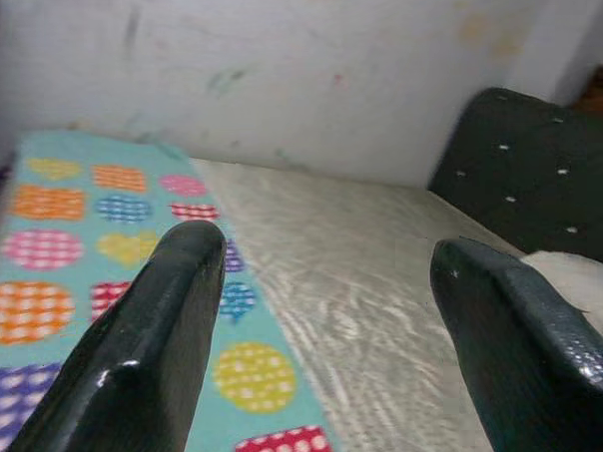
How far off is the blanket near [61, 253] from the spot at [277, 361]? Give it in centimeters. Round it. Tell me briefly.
About 44 cm apart.
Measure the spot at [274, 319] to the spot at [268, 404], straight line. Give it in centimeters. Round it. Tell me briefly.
Somewhere around 19 cm.
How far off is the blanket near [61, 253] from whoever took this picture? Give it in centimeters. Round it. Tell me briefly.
Somewhere near 73 cm.
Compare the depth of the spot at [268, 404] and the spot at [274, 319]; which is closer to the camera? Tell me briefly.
The spot at [268, 404], I think.
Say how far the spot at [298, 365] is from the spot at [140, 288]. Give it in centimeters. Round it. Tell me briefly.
My estimate is 65 cm.
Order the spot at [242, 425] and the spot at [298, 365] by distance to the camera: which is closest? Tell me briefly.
Looks like the spot at [242, 425].
